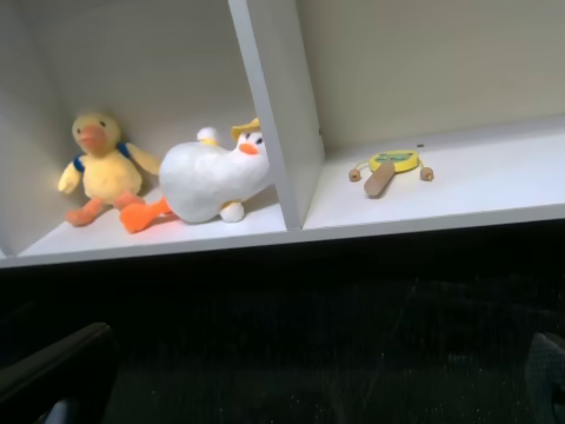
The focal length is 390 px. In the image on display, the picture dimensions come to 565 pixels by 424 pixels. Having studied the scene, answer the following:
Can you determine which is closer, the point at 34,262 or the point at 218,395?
the point at 218,395

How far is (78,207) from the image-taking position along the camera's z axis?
494 millimetres

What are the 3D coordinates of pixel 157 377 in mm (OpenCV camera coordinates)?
(-108, 144, 337)

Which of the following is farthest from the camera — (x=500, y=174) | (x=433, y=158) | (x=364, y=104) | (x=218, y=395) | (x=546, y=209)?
(x=364, y=104)

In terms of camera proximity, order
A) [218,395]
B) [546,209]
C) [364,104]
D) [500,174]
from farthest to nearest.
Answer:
[364,104] → [500,174] → [218,395] → [546,209]

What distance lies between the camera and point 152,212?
0.396 meters

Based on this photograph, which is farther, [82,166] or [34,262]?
[82,166]

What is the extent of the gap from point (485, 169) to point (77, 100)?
1.555 ft

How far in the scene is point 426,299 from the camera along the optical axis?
339 mm

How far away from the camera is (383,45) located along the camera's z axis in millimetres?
422

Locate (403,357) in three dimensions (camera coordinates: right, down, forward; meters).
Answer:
(0.093, 0.112, 0.291)

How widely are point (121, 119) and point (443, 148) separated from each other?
1.265 feet

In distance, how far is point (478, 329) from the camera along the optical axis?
0.296 metres

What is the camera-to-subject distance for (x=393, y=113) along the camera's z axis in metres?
0.456

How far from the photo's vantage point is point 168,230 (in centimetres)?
38.3

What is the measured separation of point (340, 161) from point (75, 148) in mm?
337

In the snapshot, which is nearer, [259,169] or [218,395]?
[218,395]

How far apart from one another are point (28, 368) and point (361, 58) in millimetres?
434

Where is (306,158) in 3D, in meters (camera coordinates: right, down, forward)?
(0.024, -0.052, 0.377)

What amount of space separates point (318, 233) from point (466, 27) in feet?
0.924

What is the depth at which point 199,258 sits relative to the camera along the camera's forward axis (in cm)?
50.1

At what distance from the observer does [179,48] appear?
44.0 centimetres

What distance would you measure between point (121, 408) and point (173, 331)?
0.275 feet
